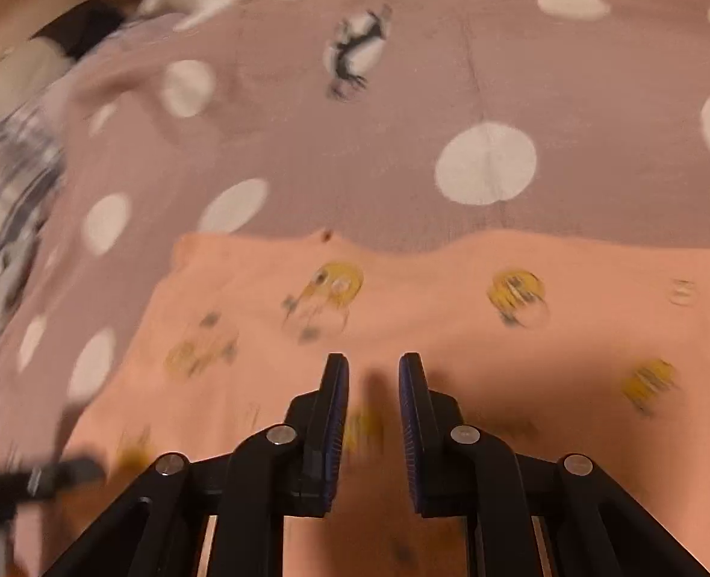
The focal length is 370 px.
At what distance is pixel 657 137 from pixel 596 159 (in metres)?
0.058

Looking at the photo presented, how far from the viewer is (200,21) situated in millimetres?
378

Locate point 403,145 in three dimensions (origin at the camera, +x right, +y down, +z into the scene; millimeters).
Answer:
(36, -108, 264)

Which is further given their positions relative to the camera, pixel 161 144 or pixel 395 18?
pixel 161 144

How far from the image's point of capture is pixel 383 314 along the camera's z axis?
0.175 meters

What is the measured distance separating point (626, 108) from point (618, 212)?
0.312 ft

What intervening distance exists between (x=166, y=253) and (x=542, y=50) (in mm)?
374

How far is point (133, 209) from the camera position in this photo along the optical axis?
0.365 meters

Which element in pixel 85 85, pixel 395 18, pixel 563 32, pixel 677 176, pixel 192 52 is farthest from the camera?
pixel 85 85

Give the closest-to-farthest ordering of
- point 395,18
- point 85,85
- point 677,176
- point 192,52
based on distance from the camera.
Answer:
point 677,176, point 395,18, point 192,52, point 85,85

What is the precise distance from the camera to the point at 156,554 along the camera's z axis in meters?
0.045

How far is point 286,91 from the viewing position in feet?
1.097

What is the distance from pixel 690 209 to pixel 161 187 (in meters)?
0.475

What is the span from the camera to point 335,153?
0.290 meters

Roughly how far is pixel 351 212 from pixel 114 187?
0.325m

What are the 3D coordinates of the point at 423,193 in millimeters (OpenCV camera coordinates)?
(46, -64, 241)

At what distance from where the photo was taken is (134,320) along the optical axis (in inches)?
10.93

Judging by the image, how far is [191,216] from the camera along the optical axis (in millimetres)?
330

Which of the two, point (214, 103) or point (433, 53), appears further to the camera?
point (214, 103)

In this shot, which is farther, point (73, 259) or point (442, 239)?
point (73, 259)

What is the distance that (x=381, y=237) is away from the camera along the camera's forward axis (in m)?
0.235

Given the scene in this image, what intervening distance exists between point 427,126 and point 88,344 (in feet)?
1.180

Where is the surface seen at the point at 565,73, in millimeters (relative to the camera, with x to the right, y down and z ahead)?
(159, -163, 213)
